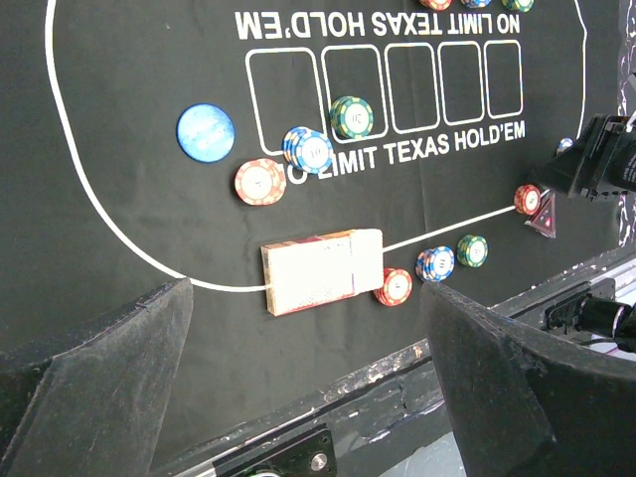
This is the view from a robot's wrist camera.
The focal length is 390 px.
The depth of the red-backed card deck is 38.4 centimeters.
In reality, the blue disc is 4.9 centimeters wide.
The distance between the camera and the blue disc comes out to 33.2 centimeters.
